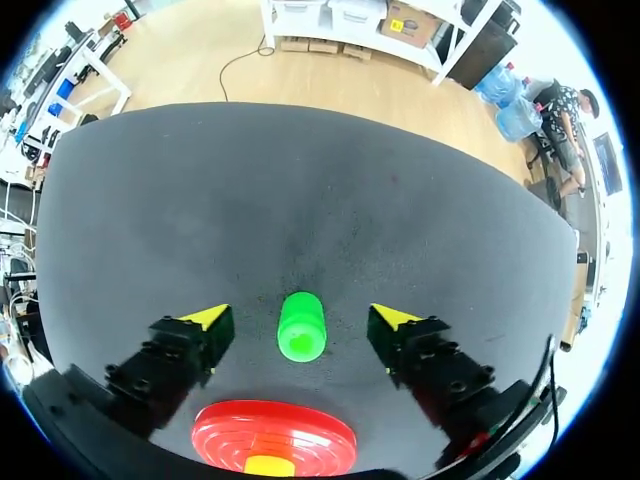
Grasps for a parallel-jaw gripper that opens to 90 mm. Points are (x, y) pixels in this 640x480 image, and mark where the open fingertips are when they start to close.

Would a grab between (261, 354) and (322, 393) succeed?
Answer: No

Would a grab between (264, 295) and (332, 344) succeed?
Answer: Yes

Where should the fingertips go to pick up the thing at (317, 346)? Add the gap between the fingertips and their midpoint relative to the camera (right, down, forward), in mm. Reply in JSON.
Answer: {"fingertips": [[265, 317], [340, 318]], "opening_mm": 44, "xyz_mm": [-3, 49, 116]}

